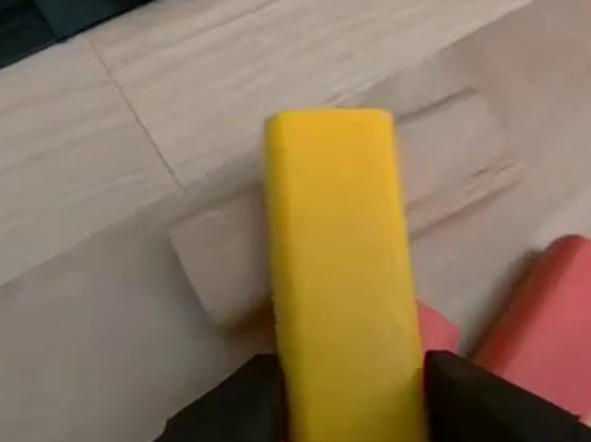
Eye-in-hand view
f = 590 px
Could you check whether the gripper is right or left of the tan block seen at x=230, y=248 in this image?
right
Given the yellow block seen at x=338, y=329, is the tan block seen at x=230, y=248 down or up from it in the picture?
up
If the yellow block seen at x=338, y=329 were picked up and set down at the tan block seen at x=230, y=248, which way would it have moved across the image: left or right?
left
